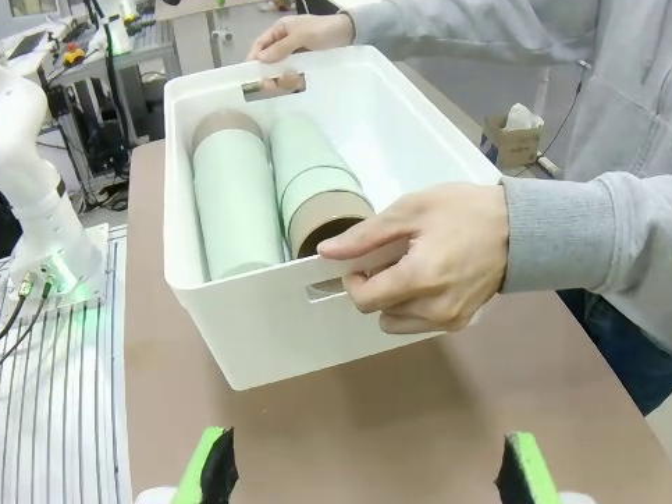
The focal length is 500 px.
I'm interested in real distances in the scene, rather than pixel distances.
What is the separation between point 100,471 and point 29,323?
38.8cm

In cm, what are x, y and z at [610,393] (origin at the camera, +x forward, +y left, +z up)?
(53.5, -33.9, -16.9)

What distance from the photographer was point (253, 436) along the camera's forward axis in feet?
1.744

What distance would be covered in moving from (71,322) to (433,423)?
705 mm

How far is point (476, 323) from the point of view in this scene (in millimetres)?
635

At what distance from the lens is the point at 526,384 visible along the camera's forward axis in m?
0.558

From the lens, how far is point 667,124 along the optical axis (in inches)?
18.86

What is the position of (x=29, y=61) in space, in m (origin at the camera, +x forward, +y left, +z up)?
(2.030, 1.504, 0.965)

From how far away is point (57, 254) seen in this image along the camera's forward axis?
2.844 feet

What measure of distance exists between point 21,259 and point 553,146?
2.769 metres

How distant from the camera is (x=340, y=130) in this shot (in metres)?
0.662

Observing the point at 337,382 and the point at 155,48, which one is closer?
the point at 337,382

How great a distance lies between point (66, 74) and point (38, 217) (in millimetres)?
1558

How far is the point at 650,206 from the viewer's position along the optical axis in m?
0.308

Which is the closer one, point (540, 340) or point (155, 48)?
point (540, 340)

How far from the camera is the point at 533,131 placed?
2418mm

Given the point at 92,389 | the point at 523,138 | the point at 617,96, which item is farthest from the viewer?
the point at 523,138

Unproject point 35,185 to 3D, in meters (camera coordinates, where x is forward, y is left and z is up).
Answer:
(0.782, 0.538, 0.126)

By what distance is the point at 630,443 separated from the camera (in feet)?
1.580

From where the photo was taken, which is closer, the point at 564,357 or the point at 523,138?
the point at 564,357

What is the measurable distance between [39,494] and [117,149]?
7.884ft

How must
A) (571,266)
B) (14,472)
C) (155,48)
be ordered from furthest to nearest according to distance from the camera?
(155,48) > (14,472) > (571,266)

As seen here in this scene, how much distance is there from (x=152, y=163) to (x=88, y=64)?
143.8 centimetres
